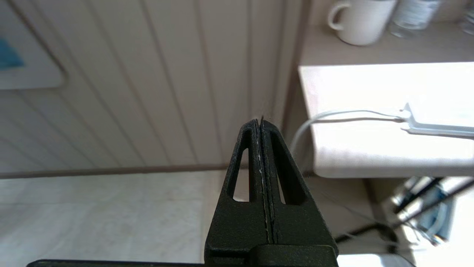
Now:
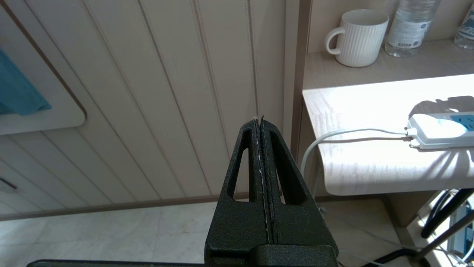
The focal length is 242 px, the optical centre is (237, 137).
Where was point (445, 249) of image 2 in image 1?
[412, 224]
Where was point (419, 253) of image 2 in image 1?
[389, 227]
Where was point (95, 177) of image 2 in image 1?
[78, 141]
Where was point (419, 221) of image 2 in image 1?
[393, 198]
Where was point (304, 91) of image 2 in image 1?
[301, 68]
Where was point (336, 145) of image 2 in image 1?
[329, 124]
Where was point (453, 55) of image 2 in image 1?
[456, 40]
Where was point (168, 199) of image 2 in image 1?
[153, 166]
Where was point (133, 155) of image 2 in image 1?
[117, 121]
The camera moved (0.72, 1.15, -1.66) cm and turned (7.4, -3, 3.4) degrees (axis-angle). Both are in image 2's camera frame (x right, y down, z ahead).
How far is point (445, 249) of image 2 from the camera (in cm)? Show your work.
Match in image 1: (412, 224)
Lens distortion: small
Corrected for the turn = (412, 224) rotated by (-7.4, 3, -3.4) degrees = (449, 254)
Shift in y = 254 - 249 = 5 px, too small to triangulate
Depth by eye: about 90.0 cm
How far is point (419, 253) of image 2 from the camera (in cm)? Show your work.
Match in image 1: (389, 227)
Lens distortion: small
Corrected for the turn = (389, 227) rotated by (-7.4, 3, -3.4) degrees = (424, 258)
Shift in x = 424 - 419 = 5 px, too small to triangulate
Depth by eye: about 87.2 cm
